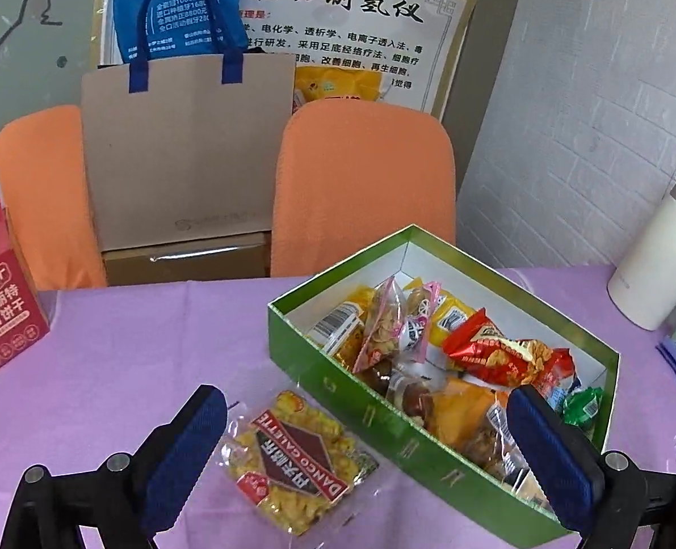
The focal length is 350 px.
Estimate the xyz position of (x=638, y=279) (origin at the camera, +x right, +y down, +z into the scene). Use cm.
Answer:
(46.1, 0.3, 39.3)

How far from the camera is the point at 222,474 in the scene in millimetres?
213

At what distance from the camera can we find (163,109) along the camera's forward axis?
521 millimetres

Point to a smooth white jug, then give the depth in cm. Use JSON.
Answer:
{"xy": [659, 259], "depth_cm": 35.5}

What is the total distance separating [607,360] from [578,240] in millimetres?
468

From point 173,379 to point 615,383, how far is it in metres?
0.39

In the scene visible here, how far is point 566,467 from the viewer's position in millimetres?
60

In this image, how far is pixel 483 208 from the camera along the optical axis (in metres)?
0.95

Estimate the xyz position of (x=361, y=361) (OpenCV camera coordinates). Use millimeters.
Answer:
(17, 67, 263)

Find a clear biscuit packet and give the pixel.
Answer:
(303, 463)

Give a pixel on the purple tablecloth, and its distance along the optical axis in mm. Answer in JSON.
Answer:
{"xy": [137, 343], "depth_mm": 289}

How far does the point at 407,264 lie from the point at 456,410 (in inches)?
8.40

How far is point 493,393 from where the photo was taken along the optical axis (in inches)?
9.38

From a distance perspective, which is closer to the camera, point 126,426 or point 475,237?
point 126,426

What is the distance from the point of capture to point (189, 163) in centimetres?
59.3

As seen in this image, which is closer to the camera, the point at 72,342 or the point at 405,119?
the point at 72,342

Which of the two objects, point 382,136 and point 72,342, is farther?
point 382,136

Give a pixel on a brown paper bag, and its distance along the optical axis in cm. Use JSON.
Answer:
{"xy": [183, 151], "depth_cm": 57.7}

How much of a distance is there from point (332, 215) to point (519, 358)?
42.6 centimetres

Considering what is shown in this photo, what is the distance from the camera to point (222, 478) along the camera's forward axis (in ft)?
0.69

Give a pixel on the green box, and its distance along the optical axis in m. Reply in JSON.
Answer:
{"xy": [422, 448], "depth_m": 0.199}

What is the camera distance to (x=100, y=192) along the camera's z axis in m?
0.56
